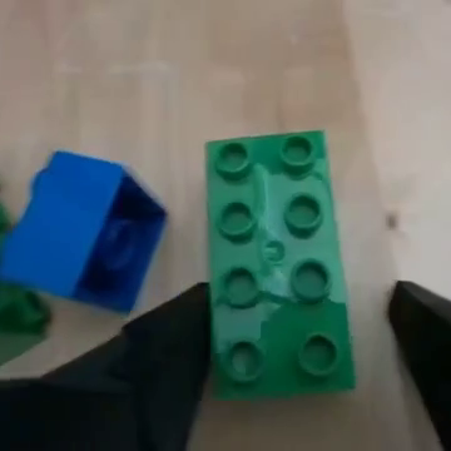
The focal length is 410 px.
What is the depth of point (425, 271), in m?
0.091
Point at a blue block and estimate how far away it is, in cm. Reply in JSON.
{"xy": [83, 239], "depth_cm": 7.3}
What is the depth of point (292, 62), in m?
0.103
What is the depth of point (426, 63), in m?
0.101
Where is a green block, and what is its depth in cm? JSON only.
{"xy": [277, 283], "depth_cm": 7.3}
